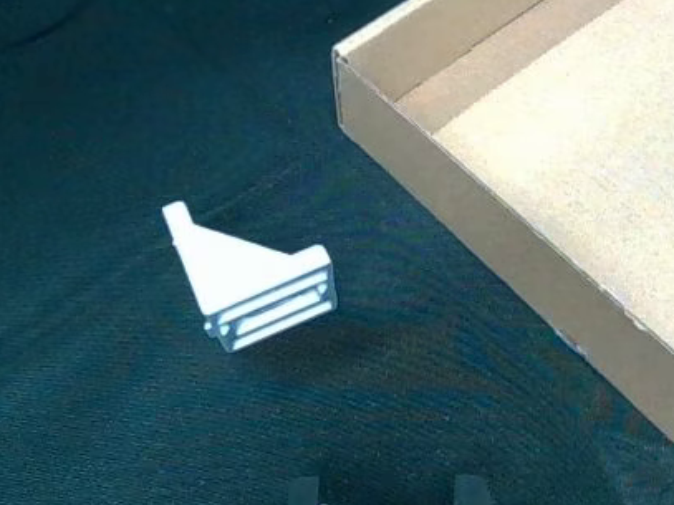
### Camera distance of the tan cardboard box at (524, 250)? (Unit: millimeters)
199 mm

### Check: the point at (441, 0) nearer than 96 mm to camera? Return a boolean.
False

### Say whether the point at (365, 292) is located less than 100 mm from the camera that shot this. Return a boolean.
False

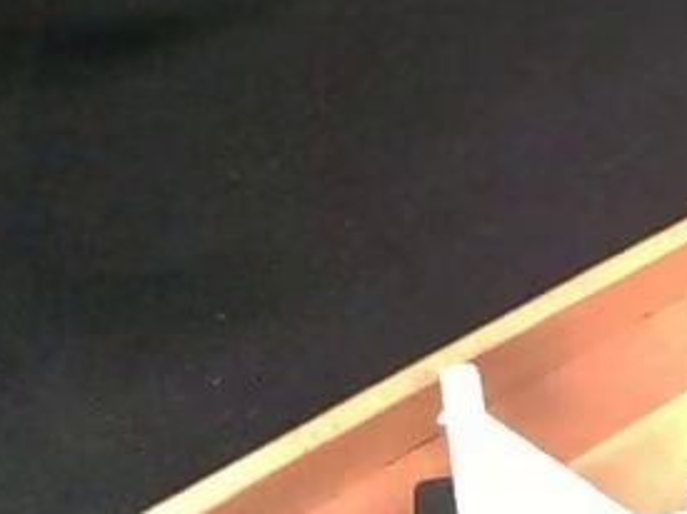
### Camera distance of the point at (63, 437)? (Unit: millimeters)
242 mm

### Check: the point at (425, 348) nearer than 400 mm to camera? Return a boolean.
True

### Say whether the point at (166, 340) is located less than 480 mm from the camera that shot this. Return a boolean.
True

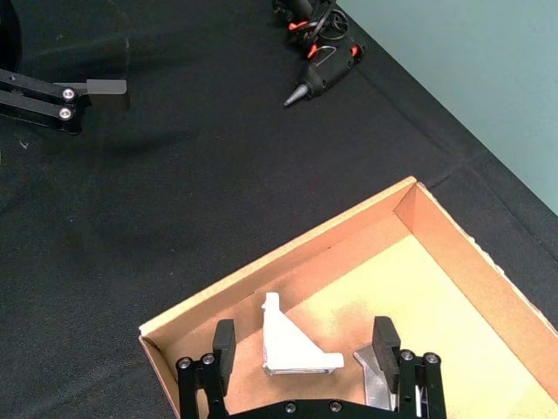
### Camera distance of the box at (452, 262)? (Unit: millimeters)
244 mm

### Check: the point at (261, 104) nearer than 490 mm to camera? Return a boolean.
True

### Say whether the point at (508, 327) is located less than 500 mm from the camera that shot this. Return a boolean.
True

